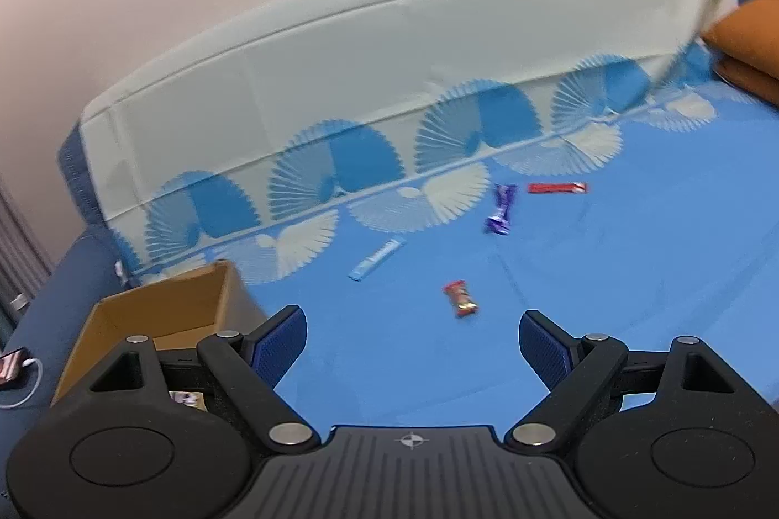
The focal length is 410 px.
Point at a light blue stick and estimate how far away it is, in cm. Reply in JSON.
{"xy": [376, 259], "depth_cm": 65.0}
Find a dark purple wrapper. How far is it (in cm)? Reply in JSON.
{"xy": [500, 209], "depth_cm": 64.1}
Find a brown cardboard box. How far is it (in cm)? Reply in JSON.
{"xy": [162, 314], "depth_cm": 55.7}
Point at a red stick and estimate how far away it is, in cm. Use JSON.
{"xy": [557, 188], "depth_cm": 66.8}
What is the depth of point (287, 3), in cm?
66.6
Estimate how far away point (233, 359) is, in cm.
7.9
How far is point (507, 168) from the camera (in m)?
0.76
